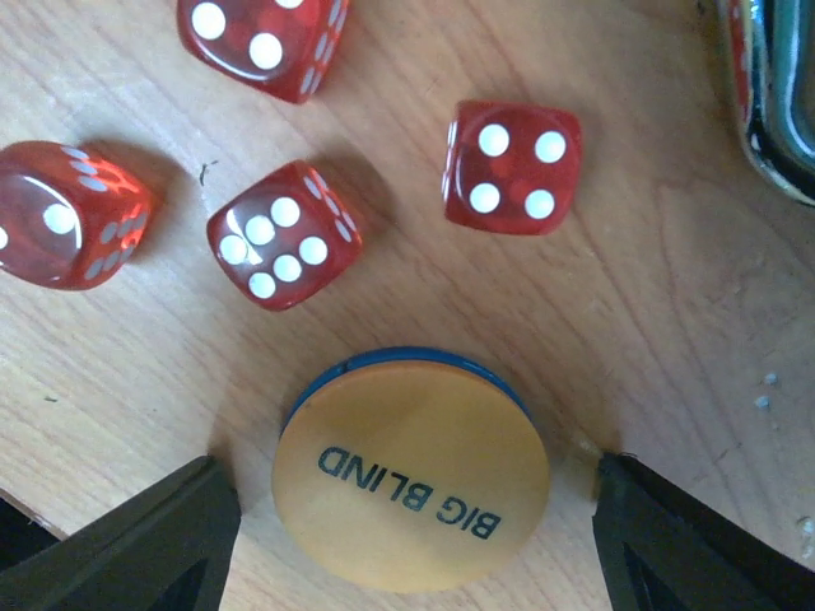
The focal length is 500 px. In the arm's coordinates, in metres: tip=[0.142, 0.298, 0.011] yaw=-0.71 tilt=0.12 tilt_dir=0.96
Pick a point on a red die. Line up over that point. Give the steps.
Red die: pixel (513, 155)
Where the gripper would land: (413, 481)
Offset right in the picture ≈ 0.012 m
Offset up in the picture ≈ 0.060 m
Picture right, in the arm's axes = (cos(yaw), sin(yaw)) = (cos(-0.71), sin(-0.71)) = (0.758, -0.652)
Picture up, in the arm's axes = (-sin(yaw), cos(yaw)) = (0.652, 0.758)
Move = offset right × picture right + offset up × picture up = 0.012 × (0.758, -0.652) + 0.060 × (0.652, 0.758) = (0.048, 0.038) m
New position = tip + move = (0.142, 0.298) + (0.048, 0.038) = (0.190, 0.336) m
Distance to move = √(0.048² + 0.038²) = 0.061 m
Already lined up (within 0.02 m)? 0.061 ≥ 0.02, so no
